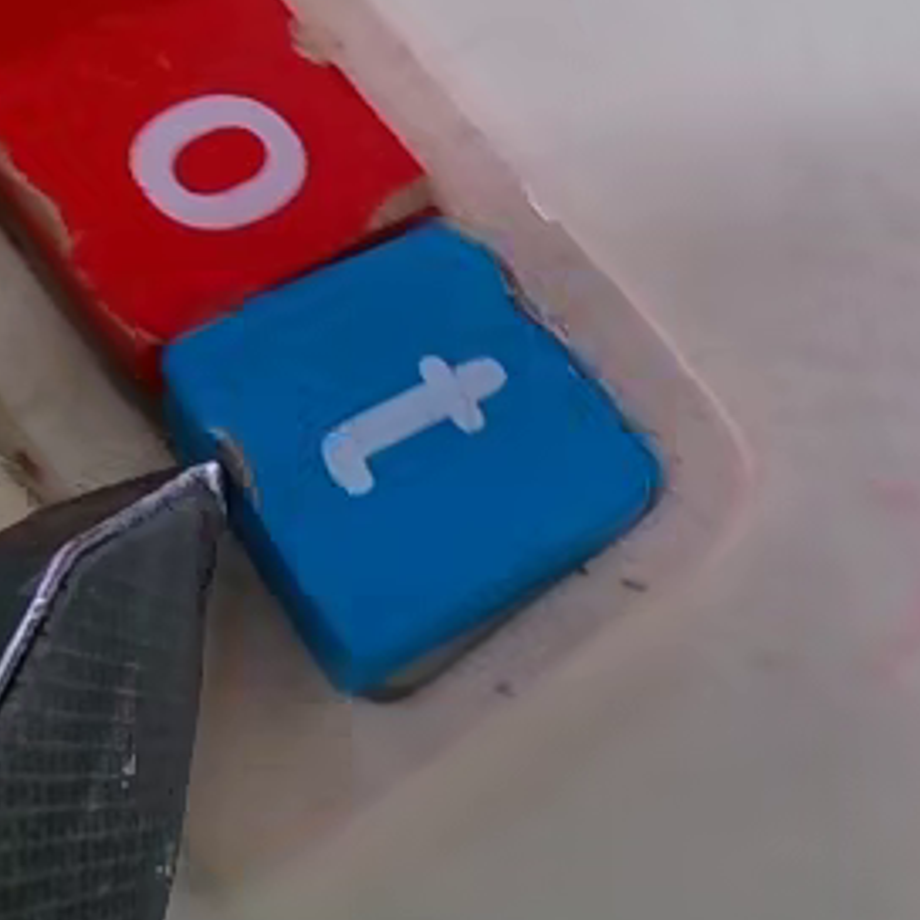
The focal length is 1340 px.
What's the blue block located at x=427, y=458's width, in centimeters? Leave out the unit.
3.0
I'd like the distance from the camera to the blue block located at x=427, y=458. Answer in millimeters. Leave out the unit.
105
